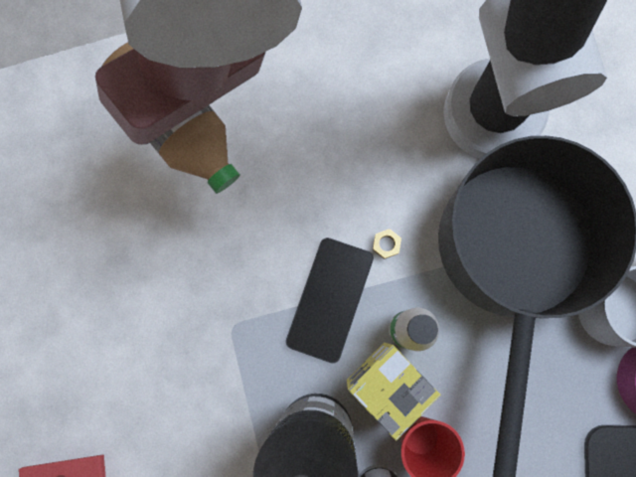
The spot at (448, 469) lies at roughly 64.5 cm from the camera.
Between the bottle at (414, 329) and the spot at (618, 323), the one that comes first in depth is the bottle at (414, 329).
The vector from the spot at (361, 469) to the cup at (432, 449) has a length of 8.9 cm.
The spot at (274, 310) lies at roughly 76.1 cm from the camera.
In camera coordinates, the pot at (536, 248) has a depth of 75.6 cm.
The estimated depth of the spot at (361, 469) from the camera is 72.8 cm.
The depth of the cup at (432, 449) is 72.3 cm.
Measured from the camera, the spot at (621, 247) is 67.2 cm away.
